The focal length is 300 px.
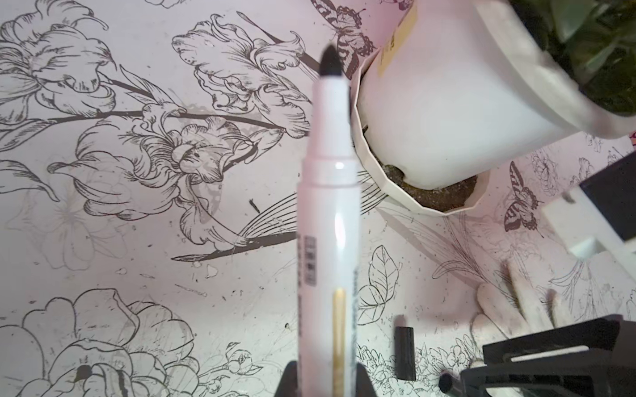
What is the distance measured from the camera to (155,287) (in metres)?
0.175

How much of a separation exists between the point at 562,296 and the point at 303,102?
1.110ft

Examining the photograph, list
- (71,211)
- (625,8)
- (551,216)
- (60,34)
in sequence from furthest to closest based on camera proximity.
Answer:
(60,34)
(71,211)
(551,216)
(625,8)

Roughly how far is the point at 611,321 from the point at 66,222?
0.309 m

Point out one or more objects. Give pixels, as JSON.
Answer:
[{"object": "white pen", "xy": [330, 225]}]

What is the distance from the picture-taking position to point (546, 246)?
0.338m

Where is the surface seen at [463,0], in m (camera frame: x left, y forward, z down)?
(-0.075, 0.157, -0.095)

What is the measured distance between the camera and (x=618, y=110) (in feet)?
0.547

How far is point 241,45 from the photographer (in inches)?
9.80

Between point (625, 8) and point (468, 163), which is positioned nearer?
point (625, 8)

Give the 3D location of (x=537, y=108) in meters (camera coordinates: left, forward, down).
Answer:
(-0.117, 0.160, -0.045)

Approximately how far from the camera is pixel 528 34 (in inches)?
5.43

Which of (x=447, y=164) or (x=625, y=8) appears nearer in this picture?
(x=625, y=8)

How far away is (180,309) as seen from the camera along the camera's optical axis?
0.580 ft

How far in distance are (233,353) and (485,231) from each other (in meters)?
0.260

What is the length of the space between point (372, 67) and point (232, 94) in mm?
117

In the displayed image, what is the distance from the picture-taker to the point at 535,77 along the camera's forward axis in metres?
0.142

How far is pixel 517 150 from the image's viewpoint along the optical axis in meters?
0.200
